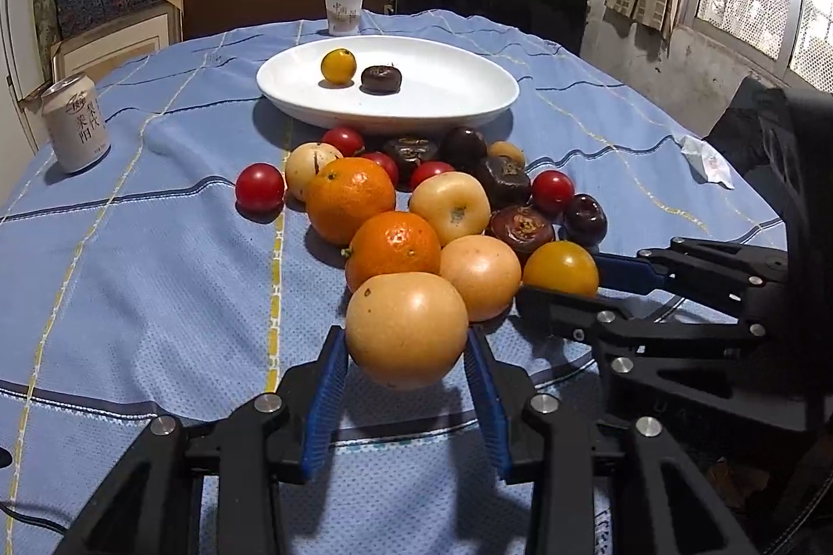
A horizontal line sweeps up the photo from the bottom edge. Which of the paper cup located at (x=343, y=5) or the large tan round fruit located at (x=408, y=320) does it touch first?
The large tan round fruit.
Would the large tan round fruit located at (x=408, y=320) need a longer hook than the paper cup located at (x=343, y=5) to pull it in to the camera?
No.
